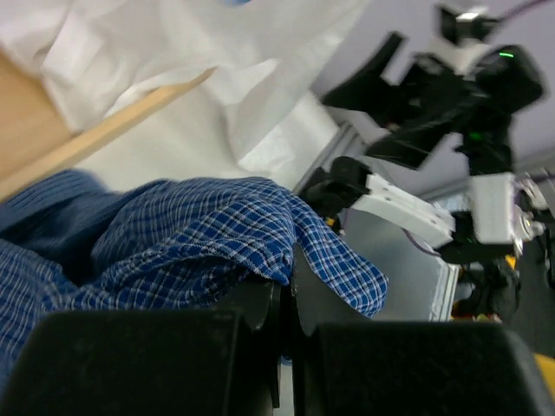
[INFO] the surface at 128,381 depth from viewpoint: 3 cm
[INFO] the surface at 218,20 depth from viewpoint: 52 cm
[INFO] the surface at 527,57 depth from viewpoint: 38 cm
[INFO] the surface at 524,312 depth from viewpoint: 292 cm
